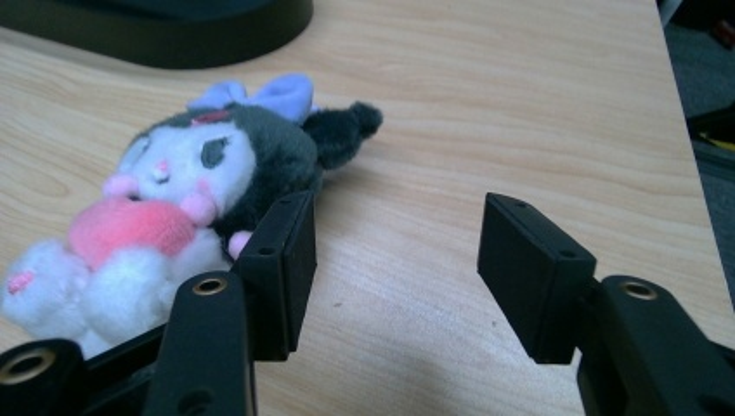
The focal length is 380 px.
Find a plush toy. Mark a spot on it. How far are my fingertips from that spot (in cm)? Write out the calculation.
Where the fingertips would meet: at (396, 236), depth ≈ 11.2 cm
Plush toy: at (247, 149), depth ≈ 11.9 cm
Ahead = object depth - fingertip depth = 11.9 - 11.2 = 0.7 cm
Right of the fingertips ≈ -4.7 cm
Down from the fingertips ≈ -2.7 cm
Total distance = sqrt(ahead^2 + right^2 + down^2) = sqrt(0.7^2 + (-4.7)^2 + (-2.7)^2) = 5.5 cm
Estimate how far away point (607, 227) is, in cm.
16.5
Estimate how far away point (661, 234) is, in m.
0.16
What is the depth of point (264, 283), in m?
0.07
